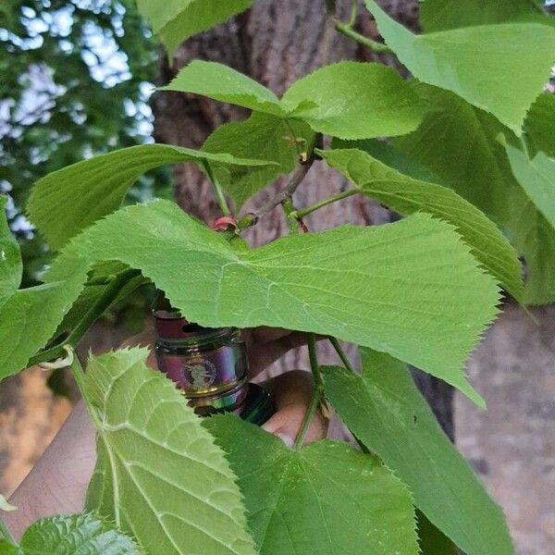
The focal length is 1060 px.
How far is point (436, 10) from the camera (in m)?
0.427
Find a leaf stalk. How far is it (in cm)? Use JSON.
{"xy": [87, 317], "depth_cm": 27.5}
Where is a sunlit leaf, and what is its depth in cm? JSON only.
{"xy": [314, 282], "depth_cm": 25.5}
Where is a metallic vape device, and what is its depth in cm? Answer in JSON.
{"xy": [209, 367], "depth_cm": 29.4}
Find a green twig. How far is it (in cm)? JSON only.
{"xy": [314, 393], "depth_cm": 30.9}
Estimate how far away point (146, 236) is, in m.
0.261
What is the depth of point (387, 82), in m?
0.331
